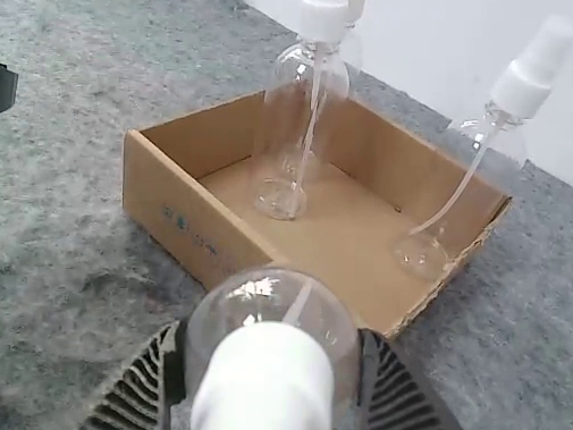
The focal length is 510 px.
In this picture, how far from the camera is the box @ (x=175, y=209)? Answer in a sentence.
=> I'd say 11.9 in.
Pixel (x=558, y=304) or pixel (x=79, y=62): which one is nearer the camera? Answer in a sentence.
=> Pixel (x=558, y=304) is nearer the lens.
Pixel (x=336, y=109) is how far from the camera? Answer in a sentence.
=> Its depth is about 13.7 in.
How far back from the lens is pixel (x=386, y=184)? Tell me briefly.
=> Roughly 16.0 in.
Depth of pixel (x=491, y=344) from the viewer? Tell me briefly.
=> Estimated at 12.8 in.
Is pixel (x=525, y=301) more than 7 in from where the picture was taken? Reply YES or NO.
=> YES
